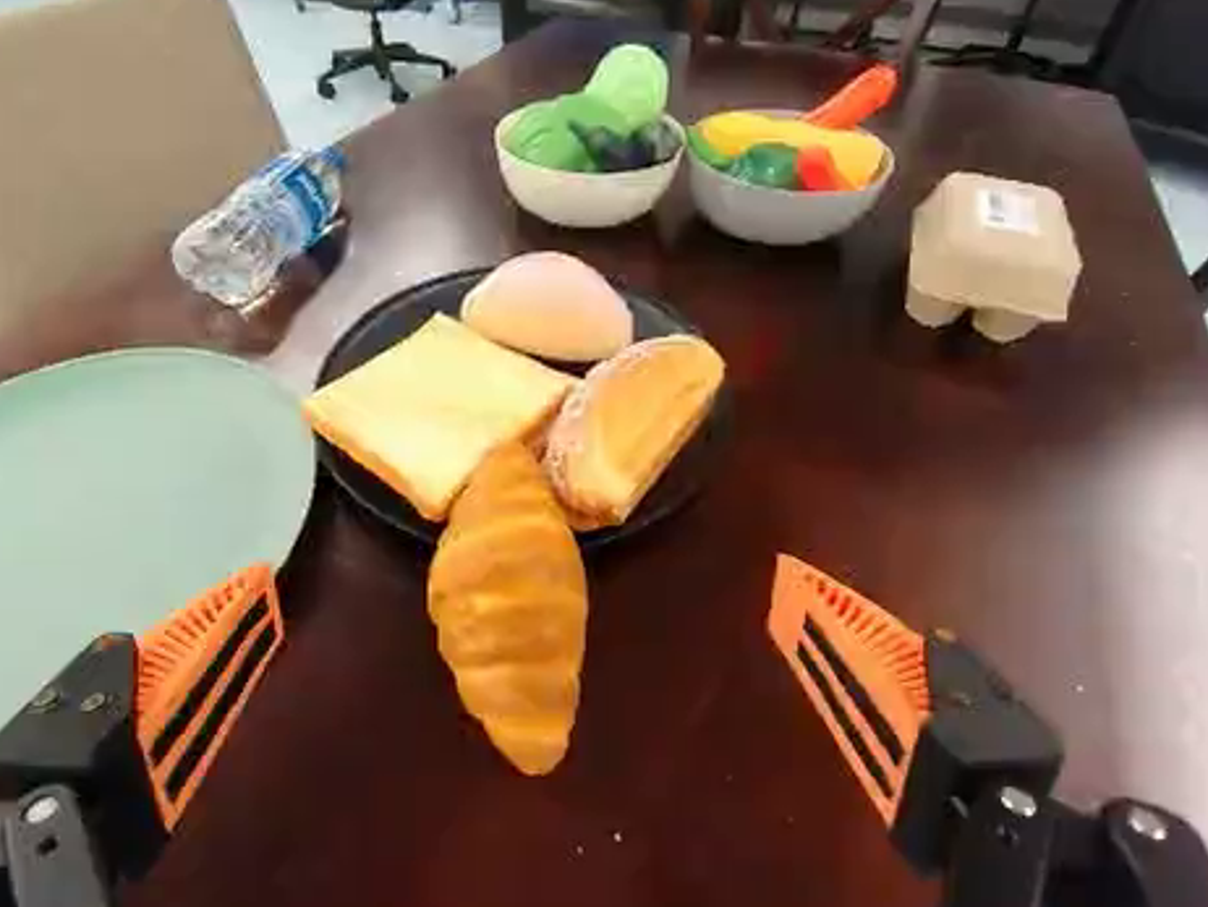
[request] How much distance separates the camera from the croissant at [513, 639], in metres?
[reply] 0.244 metres
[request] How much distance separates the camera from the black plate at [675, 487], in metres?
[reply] 0.339 metres
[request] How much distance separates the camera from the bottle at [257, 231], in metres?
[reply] 0.469 metres
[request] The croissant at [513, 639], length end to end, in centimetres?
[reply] 13.0 centimetres
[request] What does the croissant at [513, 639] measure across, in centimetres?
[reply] 6.5 centimetres
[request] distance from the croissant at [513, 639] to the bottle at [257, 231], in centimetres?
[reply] 37.5 centimetres
